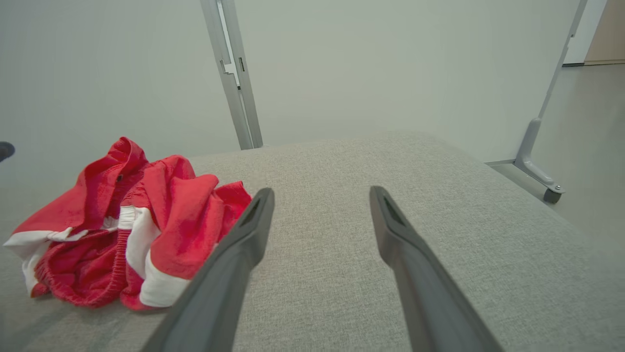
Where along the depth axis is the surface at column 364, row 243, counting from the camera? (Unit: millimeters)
Approximately 245 millimeters
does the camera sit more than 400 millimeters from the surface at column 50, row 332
Nope
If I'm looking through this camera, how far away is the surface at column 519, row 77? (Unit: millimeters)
Approximately 762 millimeters
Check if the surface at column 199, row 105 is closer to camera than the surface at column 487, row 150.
Yep
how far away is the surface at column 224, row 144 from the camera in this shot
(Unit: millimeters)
Approximately 763 millimeters
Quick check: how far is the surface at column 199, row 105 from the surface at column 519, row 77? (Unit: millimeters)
Approximately 1020 millimeters
